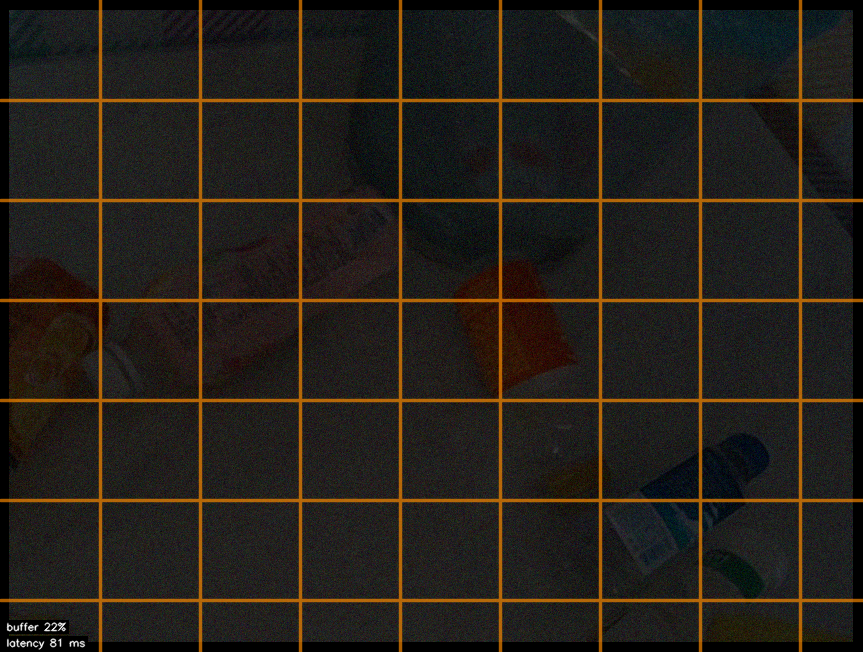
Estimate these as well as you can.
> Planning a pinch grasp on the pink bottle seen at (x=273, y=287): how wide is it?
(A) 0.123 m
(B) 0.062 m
B
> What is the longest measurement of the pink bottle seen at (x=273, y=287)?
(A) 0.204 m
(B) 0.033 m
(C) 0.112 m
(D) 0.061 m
A
